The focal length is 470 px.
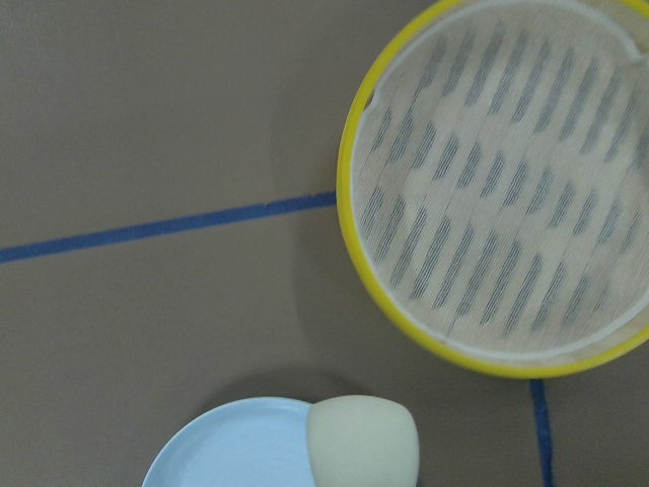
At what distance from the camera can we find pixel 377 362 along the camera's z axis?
350 millimetres

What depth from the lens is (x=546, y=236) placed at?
315mm

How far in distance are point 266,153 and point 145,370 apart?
0.189 meters

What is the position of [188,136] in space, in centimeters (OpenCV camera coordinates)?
(-10.3, -8.2, 35.4)

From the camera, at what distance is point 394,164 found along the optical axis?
31.7cm

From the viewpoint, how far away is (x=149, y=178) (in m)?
0.357

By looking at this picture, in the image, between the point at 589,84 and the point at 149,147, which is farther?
the point at 149,147

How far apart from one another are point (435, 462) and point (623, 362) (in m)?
0.155

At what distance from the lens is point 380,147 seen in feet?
1.031

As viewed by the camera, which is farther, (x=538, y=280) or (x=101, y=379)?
(x=101, y=379)

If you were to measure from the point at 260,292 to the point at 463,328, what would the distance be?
0.149 meters

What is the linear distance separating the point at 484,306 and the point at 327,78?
198 millimetres

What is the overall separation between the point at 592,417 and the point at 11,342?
44.5 cm

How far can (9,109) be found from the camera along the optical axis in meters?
0.361

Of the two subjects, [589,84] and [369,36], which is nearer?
[589,84]

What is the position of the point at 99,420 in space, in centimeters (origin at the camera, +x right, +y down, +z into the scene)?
(-17.4, 13.4, 36.3)

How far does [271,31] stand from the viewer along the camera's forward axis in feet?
1.146

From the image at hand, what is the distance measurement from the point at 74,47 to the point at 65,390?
0.263m

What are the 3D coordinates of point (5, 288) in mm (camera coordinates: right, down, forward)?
(-249, 33, 366)

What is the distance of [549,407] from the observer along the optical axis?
13.59 inches

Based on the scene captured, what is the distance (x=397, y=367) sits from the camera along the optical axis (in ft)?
1.146
